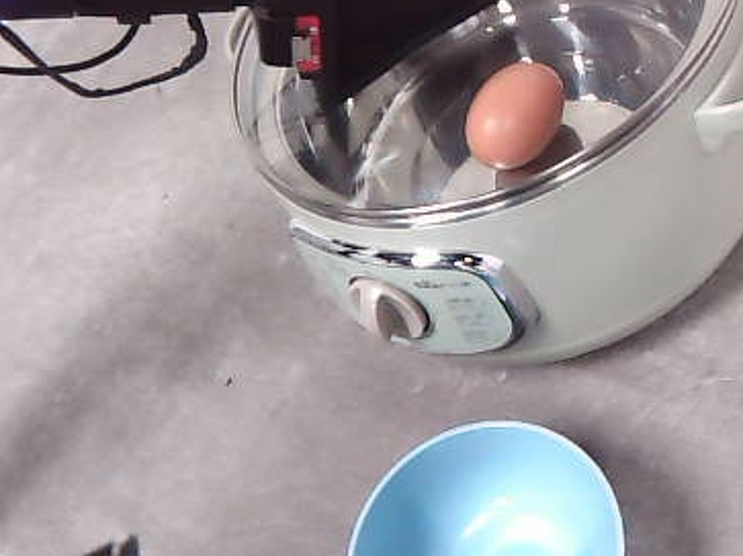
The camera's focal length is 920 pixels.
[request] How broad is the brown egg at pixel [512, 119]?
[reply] 4.4 cm
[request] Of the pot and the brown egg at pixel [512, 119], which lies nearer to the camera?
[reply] the pot
